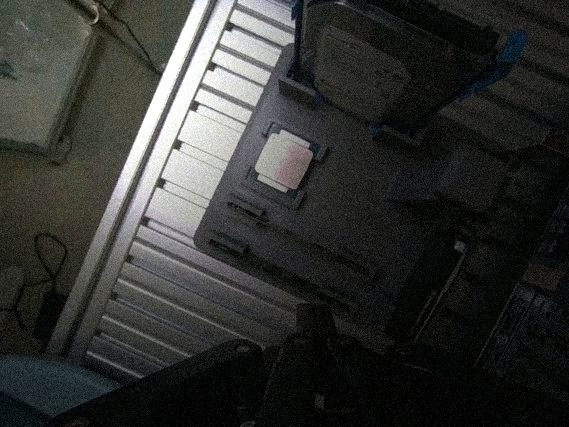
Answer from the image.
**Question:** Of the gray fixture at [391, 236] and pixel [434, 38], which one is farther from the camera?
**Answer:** The gray fixture at [391, 236]

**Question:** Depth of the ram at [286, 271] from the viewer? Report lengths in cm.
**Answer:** 32.2 cm

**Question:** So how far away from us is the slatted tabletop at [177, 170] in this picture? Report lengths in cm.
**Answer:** 33.2 cm

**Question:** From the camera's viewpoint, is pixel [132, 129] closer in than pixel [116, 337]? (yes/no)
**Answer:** No

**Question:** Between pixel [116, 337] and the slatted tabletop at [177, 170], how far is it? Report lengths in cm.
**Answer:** 17.8 cm

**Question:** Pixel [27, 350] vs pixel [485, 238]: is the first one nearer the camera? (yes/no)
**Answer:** No

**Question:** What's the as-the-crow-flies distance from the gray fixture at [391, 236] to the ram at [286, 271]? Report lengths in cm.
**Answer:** 10.1 cm

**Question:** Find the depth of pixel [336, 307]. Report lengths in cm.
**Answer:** 30.8 cm

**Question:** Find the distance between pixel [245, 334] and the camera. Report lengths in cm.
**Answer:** 33.8 cm

